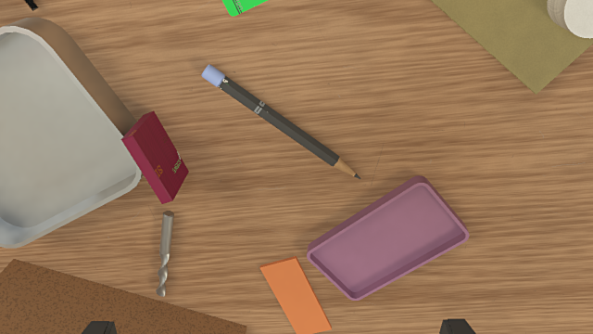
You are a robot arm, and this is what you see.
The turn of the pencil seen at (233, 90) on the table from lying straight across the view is 36°.
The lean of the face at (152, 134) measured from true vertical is 0°.
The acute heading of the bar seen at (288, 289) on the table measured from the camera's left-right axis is 68°.
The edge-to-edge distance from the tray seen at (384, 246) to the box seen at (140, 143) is 11.9 cm.
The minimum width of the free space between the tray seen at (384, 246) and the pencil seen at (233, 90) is 2.7 cm.
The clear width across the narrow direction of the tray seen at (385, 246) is 6.5 cm.
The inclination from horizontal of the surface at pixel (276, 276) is 0°.
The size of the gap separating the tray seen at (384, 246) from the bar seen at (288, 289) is 1.2 cm.
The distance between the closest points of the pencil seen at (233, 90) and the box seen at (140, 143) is 5.1 cm.
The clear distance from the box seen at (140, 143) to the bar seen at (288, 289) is 11.0 cm.
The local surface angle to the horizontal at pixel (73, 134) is 0°.
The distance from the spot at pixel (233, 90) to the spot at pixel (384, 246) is 18.2 cm.
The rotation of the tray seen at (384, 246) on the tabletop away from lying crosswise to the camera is 41°.
